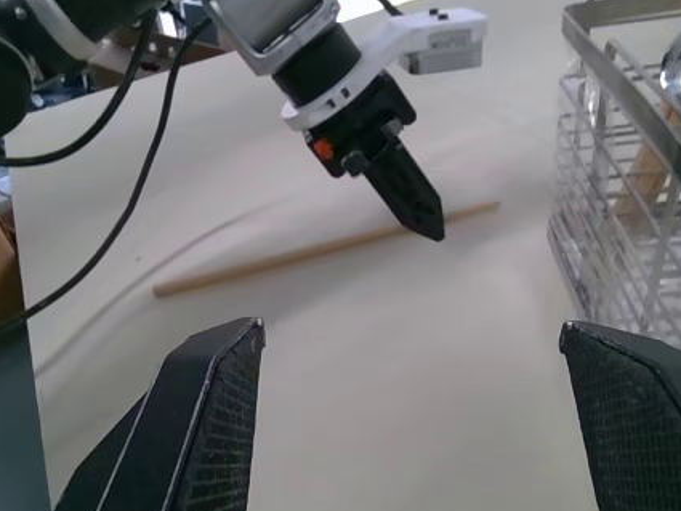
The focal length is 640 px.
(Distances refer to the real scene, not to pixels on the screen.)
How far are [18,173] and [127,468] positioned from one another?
0.578m

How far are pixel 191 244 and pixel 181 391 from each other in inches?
15.19

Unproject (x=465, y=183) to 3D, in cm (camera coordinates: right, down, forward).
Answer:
(8.8, -5.0, 45.5)

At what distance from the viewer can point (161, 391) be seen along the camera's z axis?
7.0 cm

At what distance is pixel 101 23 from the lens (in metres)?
0.293

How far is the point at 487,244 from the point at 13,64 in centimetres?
27.4

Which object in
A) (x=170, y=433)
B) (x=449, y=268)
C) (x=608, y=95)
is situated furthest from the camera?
(x=449, y=268)

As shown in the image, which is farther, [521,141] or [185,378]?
[521,141]

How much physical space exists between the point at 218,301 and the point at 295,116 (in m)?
0.121

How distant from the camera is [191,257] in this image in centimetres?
43.2

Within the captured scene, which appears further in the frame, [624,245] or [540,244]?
[540,244]

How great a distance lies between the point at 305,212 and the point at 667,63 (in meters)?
0.272

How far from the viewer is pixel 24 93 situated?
0.293 m

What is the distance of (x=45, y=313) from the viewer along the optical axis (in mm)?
407

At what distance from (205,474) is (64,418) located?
307 millimetres

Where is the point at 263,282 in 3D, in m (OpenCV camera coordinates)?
(-0.048, 0.018, 0.398)

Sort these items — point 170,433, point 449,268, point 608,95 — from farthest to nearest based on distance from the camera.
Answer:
point 449,268, point 608,95, point 170,433

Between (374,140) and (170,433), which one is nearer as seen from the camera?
(170,433)

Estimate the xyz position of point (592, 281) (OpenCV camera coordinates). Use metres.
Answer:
(0.125, 0.013, 0.317)

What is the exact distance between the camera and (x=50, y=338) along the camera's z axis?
0.387 m

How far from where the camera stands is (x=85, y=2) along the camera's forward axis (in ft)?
0.930

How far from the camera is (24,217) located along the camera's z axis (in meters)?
0.505

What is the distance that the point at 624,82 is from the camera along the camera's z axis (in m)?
0.241
